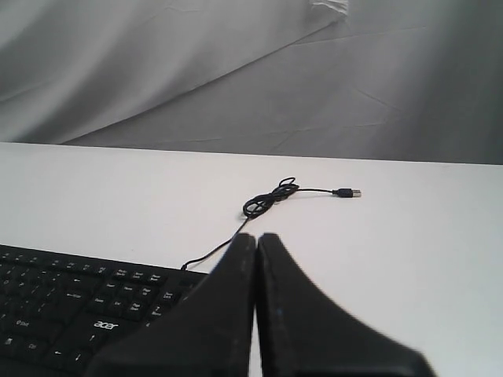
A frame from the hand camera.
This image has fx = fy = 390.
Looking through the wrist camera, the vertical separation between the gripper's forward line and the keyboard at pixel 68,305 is 17 cm down.
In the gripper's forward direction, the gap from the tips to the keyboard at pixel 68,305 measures 20 cm.
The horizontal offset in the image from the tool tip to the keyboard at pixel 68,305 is 17 cm left.
